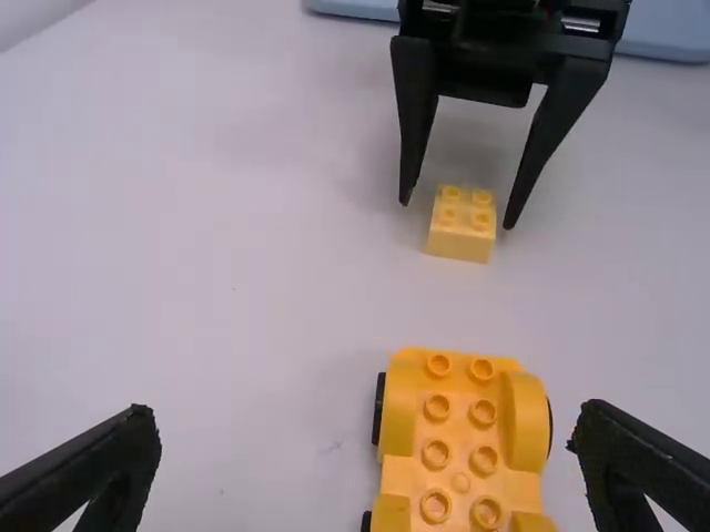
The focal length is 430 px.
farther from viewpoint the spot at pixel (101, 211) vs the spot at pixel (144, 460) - The spot at pixel (101, 211).
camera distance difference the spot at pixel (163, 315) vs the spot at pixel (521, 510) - 6.9 centimeters.
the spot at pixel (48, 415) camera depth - 17.2 centimeters.
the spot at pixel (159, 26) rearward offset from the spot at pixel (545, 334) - 20.3 centimeters.
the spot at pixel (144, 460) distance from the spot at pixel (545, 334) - 16.8 centimeters.
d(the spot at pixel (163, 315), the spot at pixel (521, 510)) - 16.7 centimeters.
